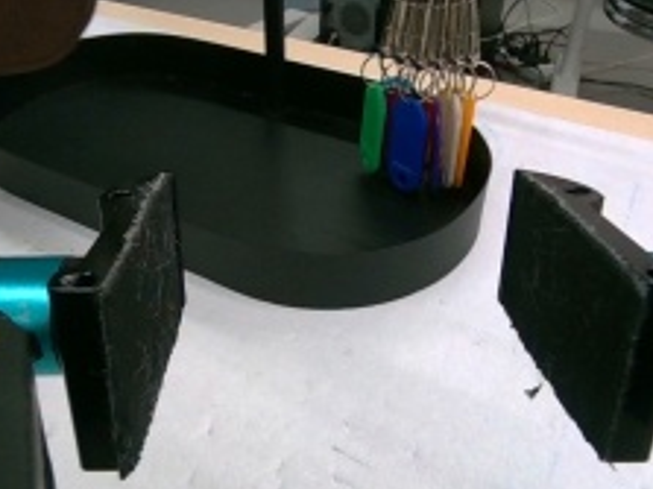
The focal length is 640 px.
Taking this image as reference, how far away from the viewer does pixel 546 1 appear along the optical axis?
2366 millimetres

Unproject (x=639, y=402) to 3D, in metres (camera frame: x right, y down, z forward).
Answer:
(0.039, 0.020, 0.082)

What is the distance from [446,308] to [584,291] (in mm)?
174

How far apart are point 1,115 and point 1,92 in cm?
1.4

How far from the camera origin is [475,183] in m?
0.309

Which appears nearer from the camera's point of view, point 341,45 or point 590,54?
point 341,45

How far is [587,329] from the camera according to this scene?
8.8cm

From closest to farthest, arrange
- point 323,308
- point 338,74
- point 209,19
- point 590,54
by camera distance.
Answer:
point 323,308 → point 338,74 → point 590,54 → point 209,19

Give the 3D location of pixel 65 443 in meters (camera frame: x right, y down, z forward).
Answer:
(-0.088, 0.067, 0.208)

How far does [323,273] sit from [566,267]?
0.516ft

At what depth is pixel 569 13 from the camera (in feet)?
7.473

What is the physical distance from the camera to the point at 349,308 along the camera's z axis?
0.854 ft

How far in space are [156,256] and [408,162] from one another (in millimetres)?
217

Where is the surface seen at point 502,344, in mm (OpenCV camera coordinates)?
(67, 38, 246)

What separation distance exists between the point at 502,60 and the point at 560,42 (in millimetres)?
221

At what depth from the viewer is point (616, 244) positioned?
85mm

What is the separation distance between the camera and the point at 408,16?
0.903 feet

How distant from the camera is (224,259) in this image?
10.16 inches

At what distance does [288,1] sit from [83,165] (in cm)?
219.8

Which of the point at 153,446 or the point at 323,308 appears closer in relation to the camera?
the point at 153,446

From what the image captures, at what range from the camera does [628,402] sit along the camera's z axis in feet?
0.268

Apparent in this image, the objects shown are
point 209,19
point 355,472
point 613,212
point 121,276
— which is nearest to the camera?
point 121,276

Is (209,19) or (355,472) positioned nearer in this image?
(355,472)
